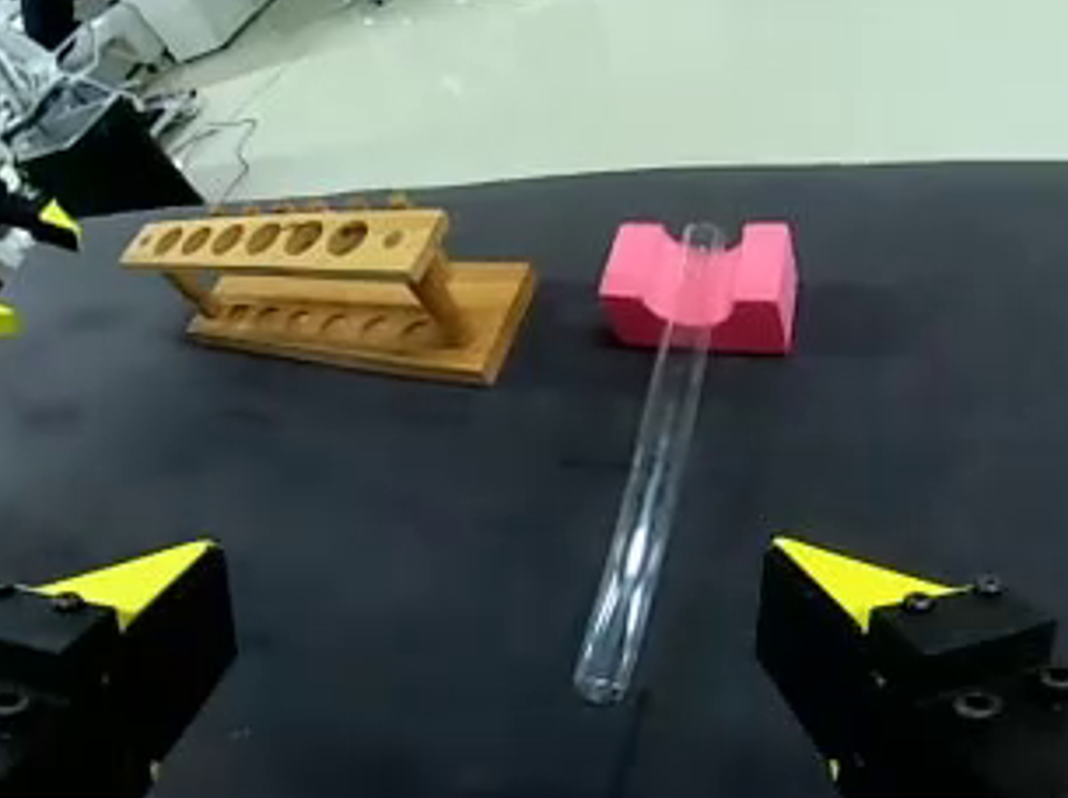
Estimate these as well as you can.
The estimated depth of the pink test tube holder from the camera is 28.9 centimeters.
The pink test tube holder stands 3.9 centimeters high.
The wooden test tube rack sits 41.6 centimeters from the camera.
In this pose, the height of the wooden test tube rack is 8.5 centimeters.
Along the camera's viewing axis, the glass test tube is 25.4 centimeters out.
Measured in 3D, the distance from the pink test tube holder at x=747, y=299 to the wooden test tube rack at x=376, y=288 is 21.4 centimeters.
